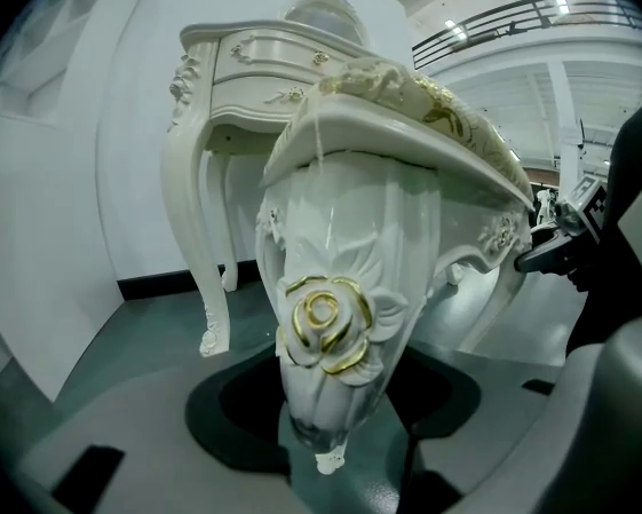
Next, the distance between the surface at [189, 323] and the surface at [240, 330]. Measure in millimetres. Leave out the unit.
190

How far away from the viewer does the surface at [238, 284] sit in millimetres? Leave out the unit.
715

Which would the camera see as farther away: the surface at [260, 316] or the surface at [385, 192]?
surface at [260, 316]

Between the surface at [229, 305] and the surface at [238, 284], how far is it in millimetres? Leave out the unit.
158

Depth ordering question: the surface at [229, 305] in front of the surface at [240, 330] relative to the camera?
No.

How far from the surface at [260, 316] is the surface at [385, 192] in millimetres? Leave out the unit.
542

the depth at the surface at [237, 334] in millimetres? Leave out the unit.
429

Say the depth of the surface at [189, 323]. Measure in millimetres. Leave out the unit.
457

